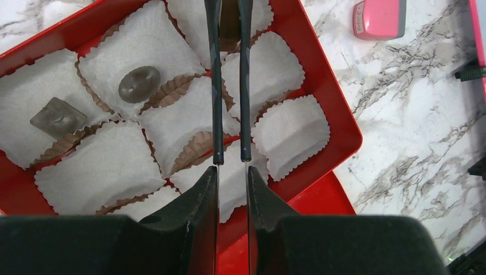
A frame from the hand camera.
Turn this picture upside down. Is the thin blades at 215,86 then on the left or right of the dark round at 139,85?
Left.
Which way would you flick the dark round at 139,85, left or right from the camera's view, to widen its gap to the thin blades at 215,86?
Left.
